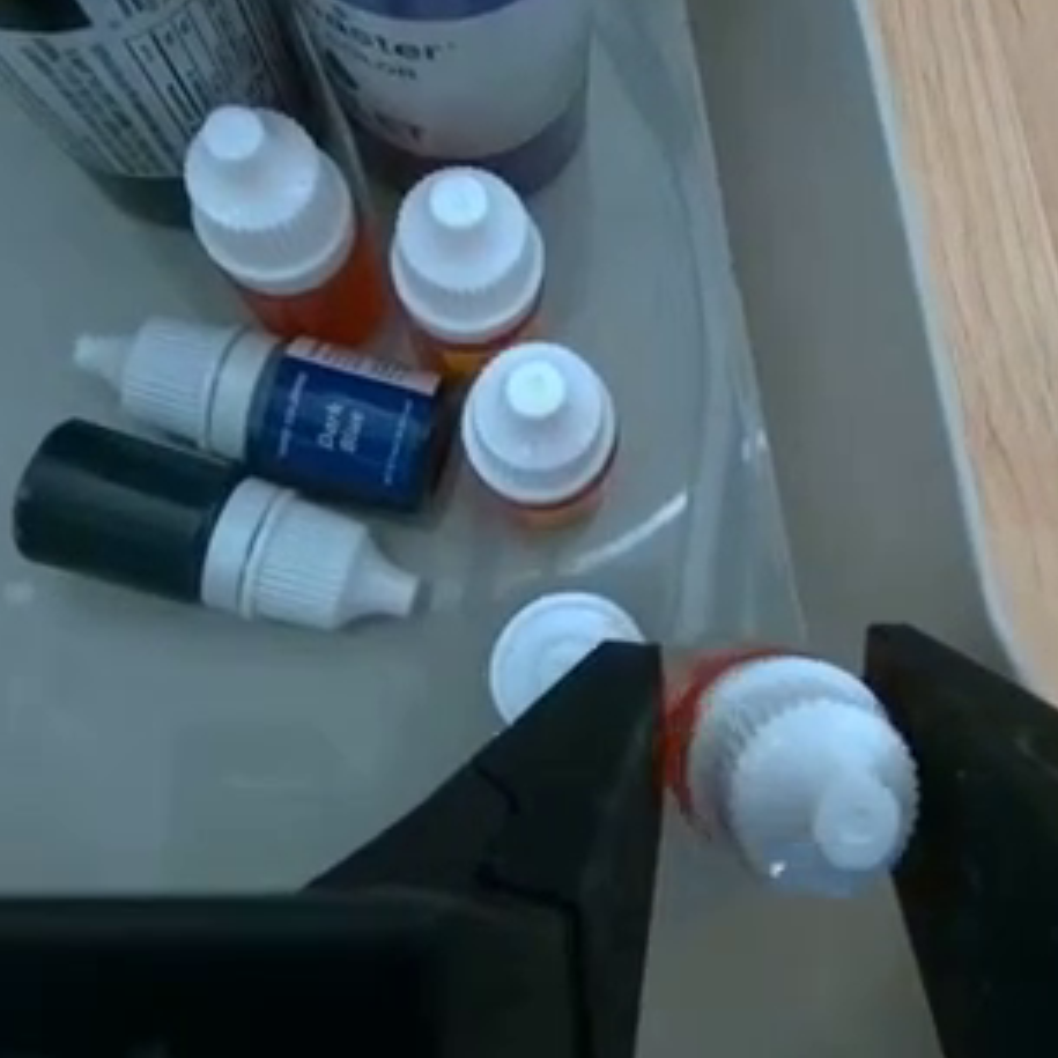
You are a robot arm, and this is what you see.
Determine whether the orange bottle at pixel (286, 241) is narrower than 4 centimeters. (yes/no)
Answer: Yes.
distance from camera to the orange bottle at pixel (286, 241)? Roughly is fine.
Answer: The depth is 0.13 meters.
